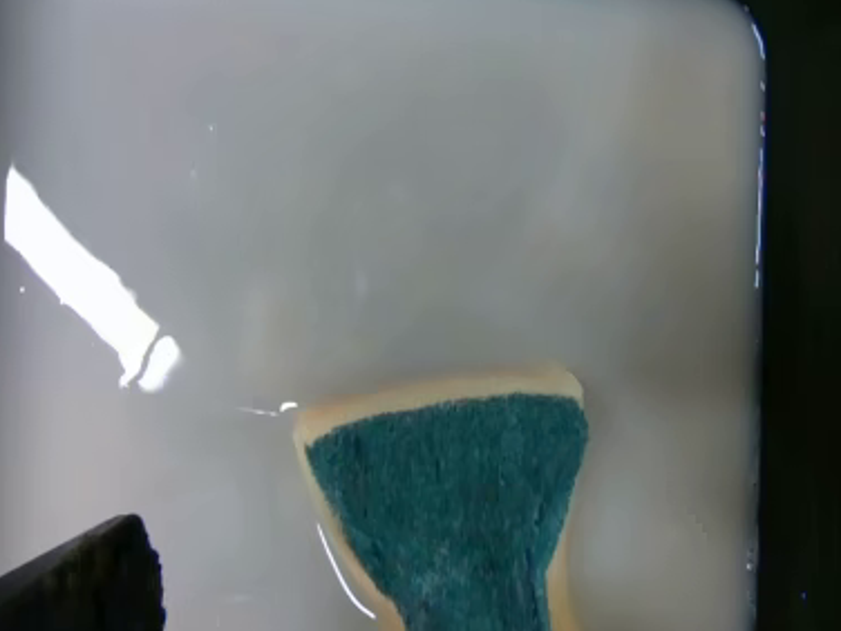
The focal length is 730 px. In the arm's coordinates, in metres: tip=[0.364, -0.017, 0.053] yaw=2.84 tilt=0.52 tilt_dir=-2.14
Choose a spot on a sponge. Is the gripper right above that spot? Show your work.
Sponge: at (443, 455)
Where the gripper would land: (484, 490)
Error right in the picture ≈ -0.007 m
Error up in the picture ≈ 0.006 m
Picture right, in the arm's axes = (cos(yaw), sin(yaw)) = (cos(2.84), sin(2.84)) = (-0.955, 0.297)
Picture up, in the arm's axes = (-sin(yaw), cos(yaw)) = (-0.297, -0.955)
Move = error right × picture right + error up × picture up = -0.007 × (-0.955, 0.297) + 0.006 × (-0.297, -0.955) = (0.005, -0.008) m
Goal = tip + move = (0.364, -0.017) + (0.005, -0.008) = (0.369, -0.025) m
Distance to move = √(0.005² + (-0.008)²) = 0.009 m
Lined up (within 0.02 m)? 0.009 < 0.02, so yes
